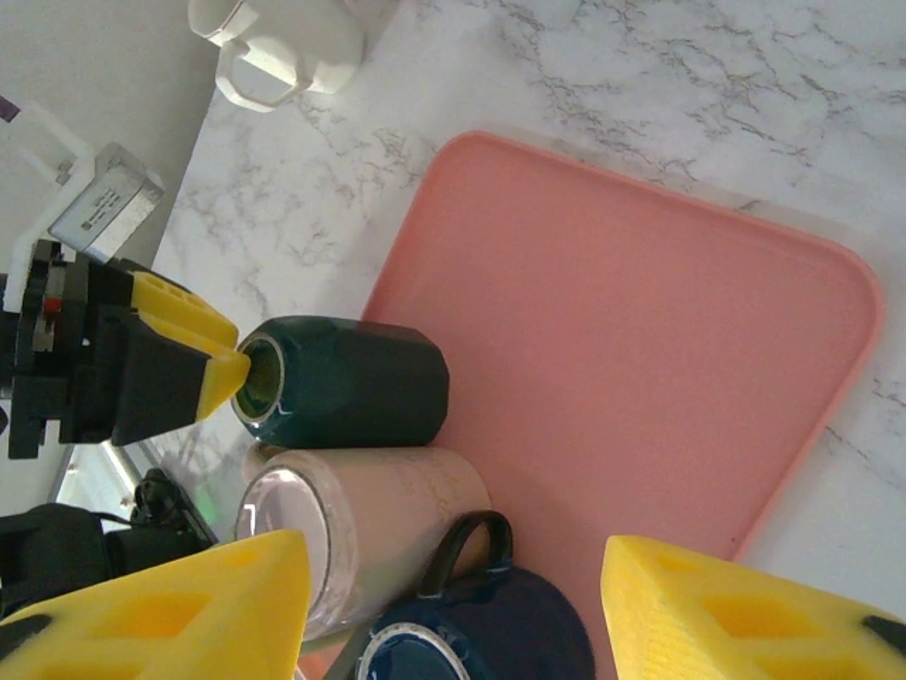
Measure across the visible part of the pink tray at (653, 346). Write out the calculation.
True span ≈ 26.6 cm
Opposite edges: (390, 256), (775, 494)
Span in the image = √((775 − 390)² + (494 − 256)²) = 453 px
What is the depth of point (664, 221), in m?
0.283
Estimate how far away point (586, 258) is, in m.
0.307
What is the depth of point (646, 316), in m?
0.283
